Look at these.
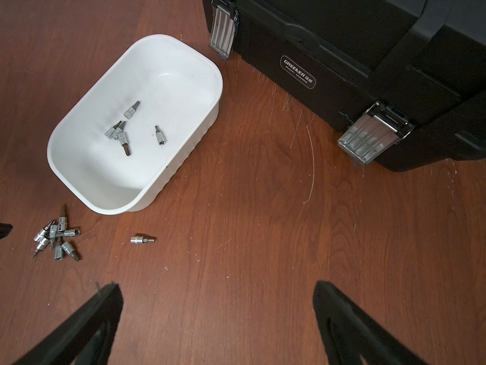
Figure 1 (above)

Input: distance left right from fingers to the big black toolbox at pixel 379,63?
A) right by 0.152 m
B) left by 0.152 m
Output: A) right by 0.152 m
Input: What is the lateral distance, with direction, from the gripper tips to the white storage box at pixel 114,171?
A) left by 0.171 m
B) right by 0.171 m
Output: A) left by 0.171 m
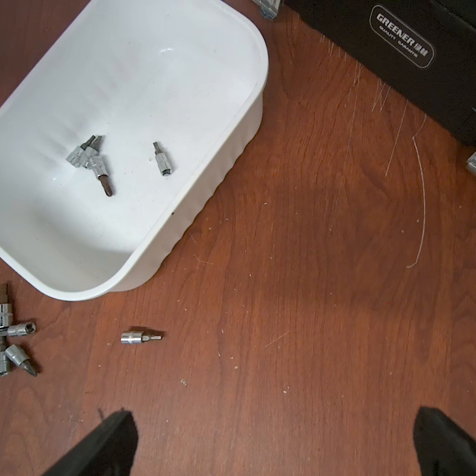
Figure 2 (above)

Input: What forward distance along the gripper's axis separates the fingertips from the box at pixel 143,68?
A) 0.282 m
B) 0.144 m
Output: A) 0.282 m
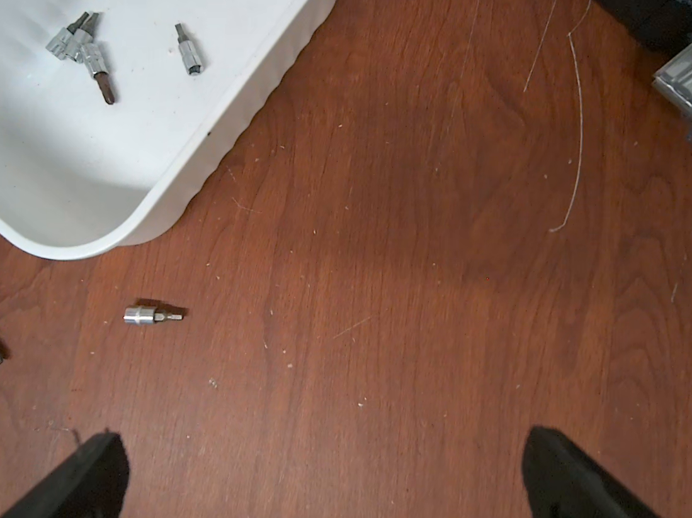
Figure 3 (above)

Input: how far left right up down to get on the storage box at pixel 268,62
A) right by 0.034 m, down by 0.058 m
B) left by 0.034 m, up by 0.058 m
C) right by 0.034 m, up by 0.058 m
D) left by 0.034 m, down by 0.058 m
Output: B) left by 0.034 m, up by 0.058 m
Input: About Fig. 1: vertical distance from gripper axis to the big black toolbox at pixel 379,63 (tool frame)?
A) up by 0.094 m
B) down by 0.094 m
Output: A) up by 0.094 m
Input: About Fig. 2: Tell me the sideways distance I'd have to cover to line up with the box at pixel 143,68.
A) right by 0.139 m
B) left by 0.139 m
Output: B) left by 0.139 m
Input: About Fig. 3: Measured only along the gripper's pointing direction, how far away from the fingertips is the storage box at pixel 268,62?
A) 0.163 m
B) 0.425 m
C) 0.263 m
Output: A) 0.163 m
